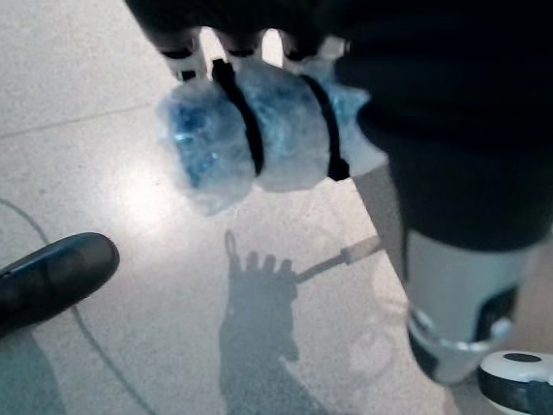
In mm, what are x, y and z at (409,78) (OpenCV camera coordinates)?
(26, -26, 62)

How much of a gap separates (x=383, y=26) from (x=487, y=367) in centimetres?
49.9

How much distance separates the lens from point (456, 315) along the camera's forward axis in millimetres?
98

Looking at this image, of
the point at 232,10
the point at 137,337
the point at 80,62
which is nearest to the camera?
the point at 232,10

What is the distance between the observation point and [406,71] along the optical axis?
0.205 feet

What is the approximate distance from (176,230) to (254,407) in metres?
0.241

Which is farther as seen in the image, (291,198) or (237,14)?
(291,198)

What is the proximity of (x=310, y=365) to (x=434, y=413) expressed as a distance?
0.608ft

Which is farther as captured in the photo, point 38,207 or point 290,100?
point 38,207

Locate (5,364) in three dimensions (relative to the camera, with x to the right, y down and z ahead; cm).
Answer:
(-29.3, 17.0, 32.3)

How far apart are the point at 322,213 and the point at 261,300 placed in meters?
0.154

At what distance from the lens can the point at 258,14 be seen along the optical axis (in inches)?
3.25

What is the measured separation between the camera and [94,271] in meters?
0.352

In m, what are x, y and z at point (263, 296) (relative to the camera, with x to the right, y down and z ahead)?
(-0.017, 0.118, 0.395)

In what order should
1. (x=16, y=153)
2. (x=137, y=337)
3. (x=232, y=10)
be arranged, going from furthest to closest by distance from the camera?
(x=16, y=153) → (x=137, y=337) → (x=232, y=10)

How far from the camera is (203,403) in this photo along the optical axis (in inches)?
13.51

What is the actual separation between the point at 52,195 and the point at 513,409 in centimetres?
64.3

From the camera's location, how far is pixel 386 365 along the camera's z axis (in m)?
0.397

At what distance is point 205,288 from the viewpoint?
15.22 inches

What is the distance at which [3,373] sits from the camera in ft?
1.047

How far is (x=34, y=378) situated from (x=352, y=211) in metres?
0.438

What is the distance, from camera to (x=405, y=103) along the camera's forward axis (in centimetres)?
6.4

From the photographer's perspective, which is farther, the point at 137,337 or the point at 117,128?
the point at 117,128
